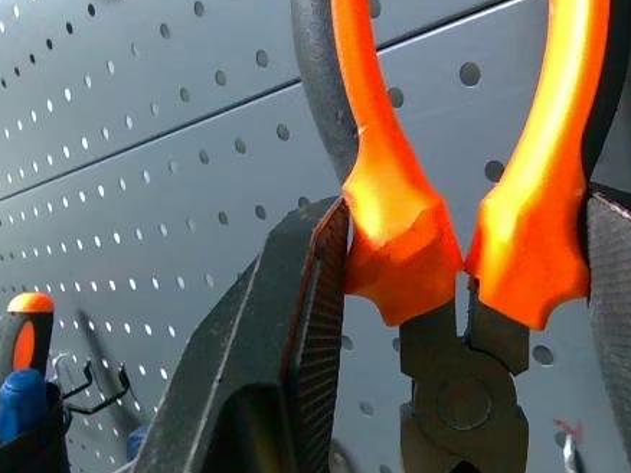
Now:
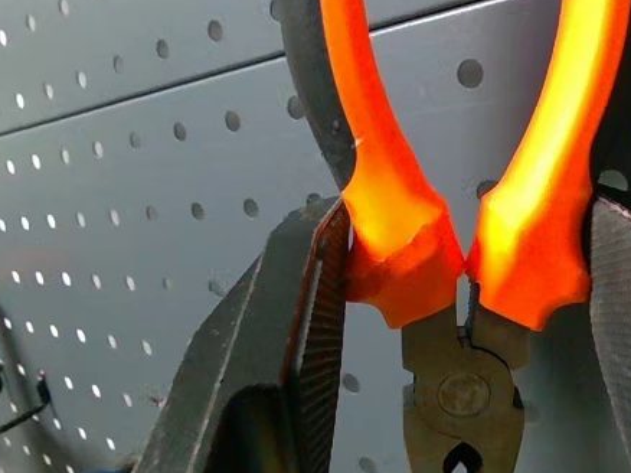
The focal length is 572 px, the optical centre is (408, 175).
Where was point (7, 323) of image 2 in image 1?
[91, 326]
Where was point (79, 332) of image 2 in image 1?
[147, 327]
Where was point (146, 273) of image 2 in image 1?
[191, 272]
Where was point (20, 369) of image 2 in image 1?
[105, 364]
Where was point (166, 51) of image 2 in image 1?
[187, 95]
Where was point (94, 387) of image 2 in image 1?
[162, 371]
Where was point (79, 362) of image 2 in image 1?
[149, 352]
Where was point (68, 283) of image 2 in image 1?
[134, 287]
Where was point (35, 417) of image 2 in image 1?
[119, 401]
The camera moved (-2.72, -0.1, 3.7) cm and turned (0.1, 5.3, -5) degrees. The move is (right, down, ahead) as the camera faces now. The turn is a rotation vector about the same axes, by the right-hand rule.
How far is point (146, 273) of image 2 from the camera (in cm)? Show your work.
In image 1: (191, 272)
Lens distortion: small
Without the rotation = (191, 272) rotated by (-0.1, -5.3, 5) degrees = (120, 255)
Shift in x = 120 - 146 = -26 px
Pixels from centre = 120 - 408 = -288 px
Depth = (focal length * move right - pixels from centre * move ahead) / shift = (572 * (-2.72) - (-288) * 3.7) / (-26) = (-1555.84 - (-1065.6)) / (-26) = -490.24 / (-26) = 18.9 cm
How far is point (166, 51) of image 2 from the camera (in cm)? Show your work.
In image 1: (187, 95)
Lens distortion: small
Without the rotation = (187, 95) rotated by (-0.1, -5.3, 5) degrees = (132, 71)
Shift in x = 132 - 166 = -34 px
Pixels from centre = 132 - 408 = -276 px
Depth = (focal length * move right - pixels from centre * move ahead) / shift = (572 * (-2.72) - (-276) * 3.7) / (-34) = (-1555.84 - (-1021.2)) / (-34) = -534.64 / (-34) = 15.7 cm
